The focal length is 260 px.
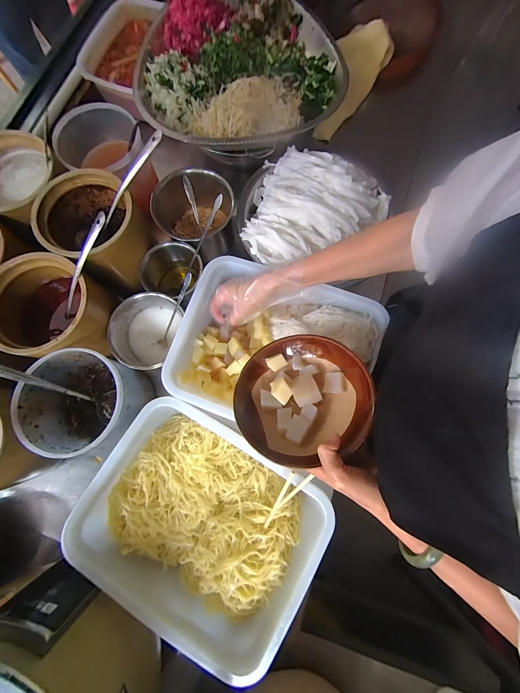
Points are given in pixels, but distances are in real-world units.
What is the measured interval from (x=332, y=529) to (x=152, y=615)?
0.904 feet

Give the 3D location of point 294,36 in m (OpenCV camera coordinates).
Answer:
(0.073, -0.663, 0.558)

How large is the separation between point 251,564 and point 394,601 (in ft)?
2.345

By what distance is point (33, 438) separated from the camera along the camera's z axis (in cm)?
37.8

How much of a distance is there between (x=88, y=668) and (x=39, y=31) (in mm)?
1888

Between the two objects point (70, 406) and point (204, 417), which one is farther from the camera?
point (70, 406)

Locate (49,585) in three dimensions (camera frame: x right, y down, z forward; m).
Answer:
(-0.283, 0.321, 0.350)

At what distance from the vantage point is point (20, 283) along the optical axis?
1.436 ft

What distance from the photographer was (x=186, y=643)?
34.8 cm

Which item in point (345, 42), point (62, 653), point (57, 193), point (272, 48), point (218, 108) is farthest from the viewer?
point (345, 42)

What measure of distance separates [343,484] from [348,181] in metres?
0.486

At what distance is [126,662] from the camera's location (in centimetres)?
39.4

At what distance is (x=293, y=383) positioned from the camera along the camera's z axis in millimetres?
387

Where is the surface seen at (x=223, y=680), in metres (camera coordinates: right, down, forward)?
(-0.047, 0.425, 0.332)

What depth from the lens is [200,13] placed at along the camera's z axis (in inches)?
19.81

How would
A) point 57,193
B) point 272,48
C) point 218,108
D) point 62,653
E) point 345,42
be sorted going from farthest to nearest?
point 345,42
point 272,48
point 218,108
point 57,193
point 62,653

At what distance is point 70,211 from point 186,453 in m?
0.496

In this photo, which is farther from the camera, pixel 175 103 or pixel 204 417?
pixel 175 103

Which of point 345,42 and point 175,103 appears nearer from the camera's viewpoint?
point 175,103

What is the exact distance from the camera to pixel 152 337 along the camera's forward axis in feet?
1.689

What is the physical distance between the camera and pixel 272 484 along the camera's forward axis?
0.458m

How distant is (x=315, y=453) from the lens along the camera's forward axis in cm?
32.7

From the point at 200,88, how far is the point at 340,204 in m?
0.342
